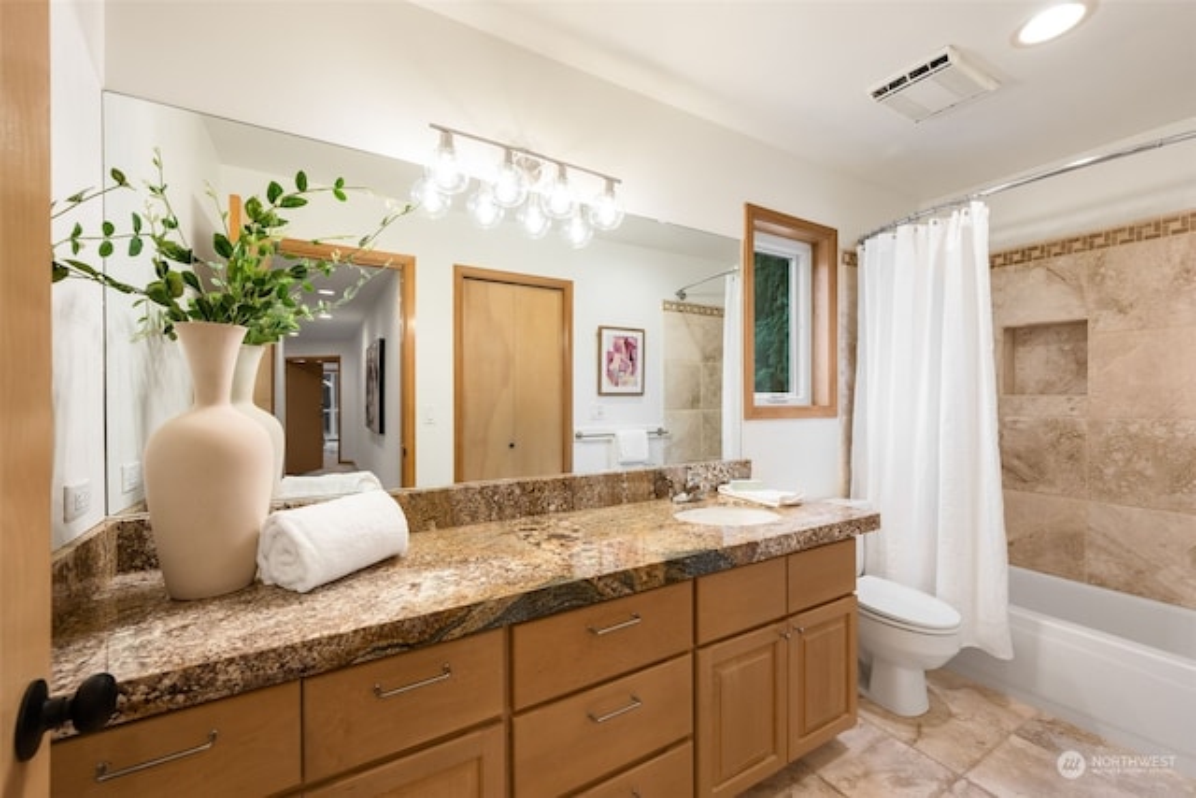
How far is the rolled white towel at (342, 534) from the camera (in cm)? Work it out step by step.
Opposite edges: (256, 561), (409, 527)
Physical size ≈ 32.3 cm
Apparent size = √((409 - 256)² + (561 - 527)²) = 157 px
Focal length ≈ 490 px
Depth = focal length · physical size / apparent size = 490 · 32.3 / 157 = 100.8 cm
